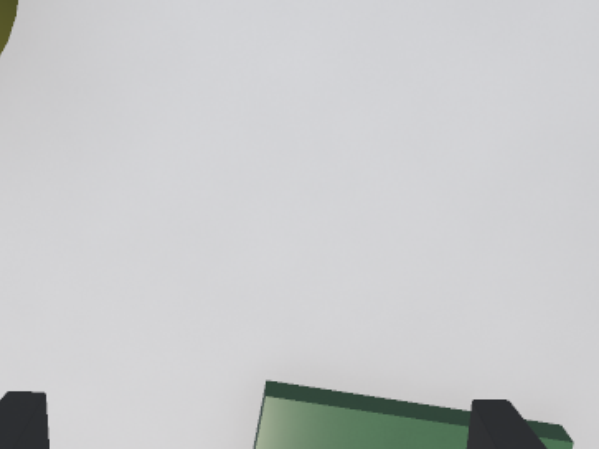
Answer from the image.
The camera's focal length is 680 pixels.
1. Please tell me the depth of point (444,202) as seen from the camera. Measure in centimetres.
15.9
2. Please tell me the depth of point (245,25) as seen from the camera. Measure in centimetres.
14.6
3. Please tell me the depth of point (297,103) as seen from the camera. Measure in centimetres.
15.1
